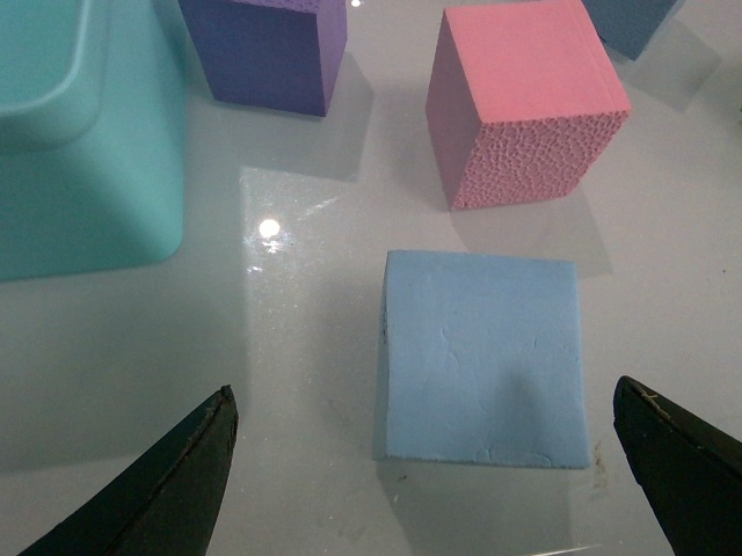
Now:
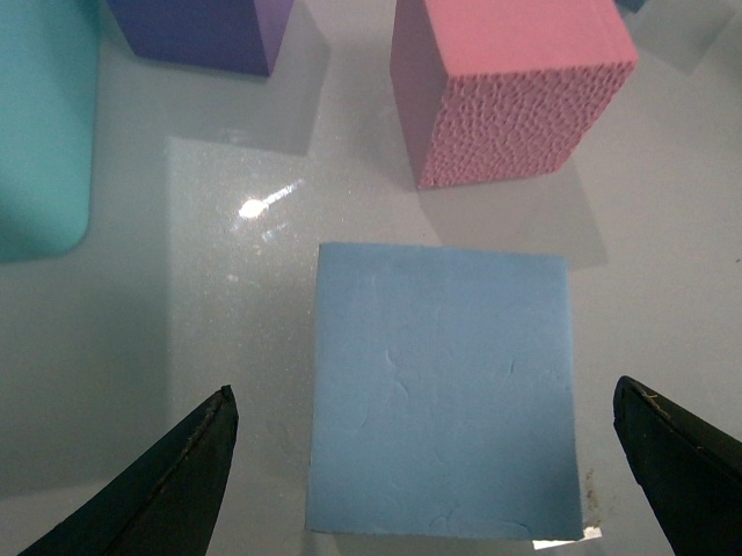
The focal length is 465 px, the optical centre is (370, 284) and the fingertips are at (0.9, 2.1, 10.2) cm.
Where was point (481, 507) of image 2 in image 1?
[514, 443]
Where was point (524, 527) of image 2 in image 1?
[546, 458]
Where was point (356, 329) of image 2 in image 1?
[418, 314]
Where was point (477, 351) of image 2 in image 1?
[508, 331]
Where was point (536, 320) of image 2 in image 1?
[552, 308]
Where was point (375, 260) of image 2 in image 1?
[430, 263]
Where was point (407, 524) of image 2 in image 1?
[460, 453]
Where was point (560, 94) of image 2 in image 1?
[570, 135]
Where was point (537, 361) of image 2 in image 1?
[553, 338]
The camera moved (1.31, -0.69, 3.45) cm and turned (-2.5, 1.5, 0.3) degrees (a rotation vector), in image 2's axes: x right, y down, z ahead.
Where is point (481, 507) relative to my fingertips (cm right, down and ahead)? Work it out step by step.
Same point in image 1: (514, 443)
Lens distortion: small
With the camera's turn undone = (514, 443) rotated by (2.5, -1.5, -0.3) degrees = (500, 419)
Shift in y = 419 - 507 = -88 px
Pixels from centre = 419 - 284 = 135 px
Depth = (focal length * move down - pixels from centre * move ahead) / shift = (465 * (-0.69) - 135 * 3.45) / (-88) = (-320.85 - 465.75) / (-88) = -786.6 / (-88) = 8.9 cm
Right of the camera = (x - centre x) * depth / focal length = (481 - 370) * 8.9 / 465 = 2.1 cm
Down from the camera = (y - centre y) * depth / focal length = (507 - 284) * 8.9 / 465 = 4.3 cm
Offset = (right, down, depth) - fingertips = (2.1, 4.3, 8.9) - (0.9, 2.1, 10.2) = (1.2, 2.2, -1.3) cm
Would closing now pinch that exact spot? maybe
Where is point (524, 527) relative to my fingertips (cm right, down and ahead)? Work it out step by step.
Same point in image 1: (546, 458)
Lens distortion: small
With the camera's turn undone = (546, 458) rotated by (2.5, -1.5, -0.3) degrees = (531, 433)
Shift in y = 433 - 527 = -94 px
Pixels from centre = 433 - 284 = 149 px
Depth = (focal length * move down - pixels from centre * move ahead) / shift = (465 * (-0.69) - 149 * 3.45) / (-94) = (-320.85 - 514.05) / (-94) = -834.9 / (-94) = 8.9 cm
Right of the camera = (x - centre x) * depth / focal length = (524 - 370) * 8.9 / 465 = 2.9 cm
Down from the camera = (y - centre y) * depth / focal length = (527 - 284) * 8.9 / 465 = 4.7 cm
Offset = (right, down, depth) - fingertips = (2.9, 4.7, 8.9) - (0.9, 2.1, 10.2) = (2.0, 2.6, -1.3) cm
Would closing now pinch that exact spot? maybe
